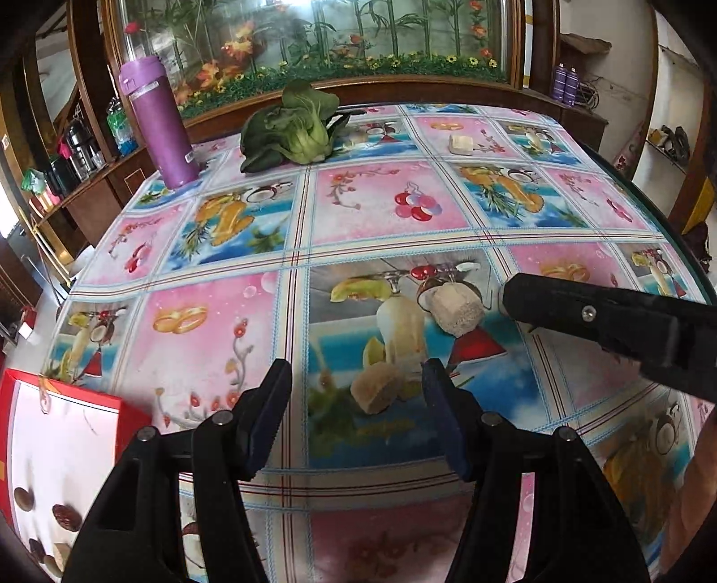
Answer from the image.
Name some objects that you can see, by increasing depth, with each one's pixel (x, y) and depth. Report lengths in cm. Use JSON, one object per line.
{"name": "beige stone-like chunk", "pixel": [455, 307], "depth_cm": 13.0}
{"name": "beige stone-like chunk", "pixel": [375, 388], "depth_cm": 13.1}
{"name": "green leafy vegetable", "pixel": [296, 130], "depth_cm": 25.3}
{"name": "beige stone-like chunk", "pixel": [458, 145], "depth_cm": 27.7}

